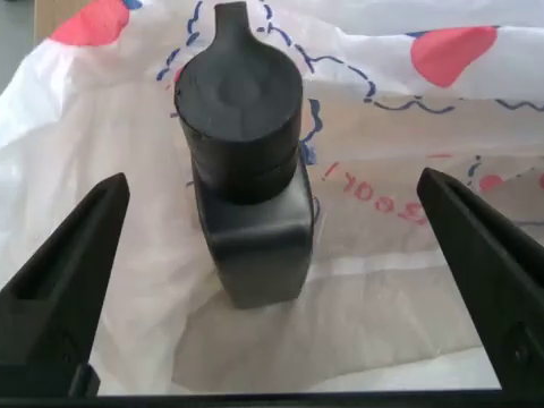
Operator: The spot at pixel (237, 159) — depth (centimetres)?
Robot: Roughly 9.2 cm
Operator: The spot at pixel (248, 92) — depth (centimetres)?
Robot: Roughly 9.0 cm
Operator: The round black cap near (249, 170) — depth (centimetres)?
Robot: Roughly 9.7 cm
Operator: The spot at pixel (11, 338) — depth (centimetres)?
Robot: Roughly 6.2 cm
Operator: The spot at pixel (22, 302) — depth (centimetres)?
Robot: Roughly 6.8 cm
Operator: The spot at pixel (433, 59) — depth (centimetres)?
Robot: Roughly 12.7 cm
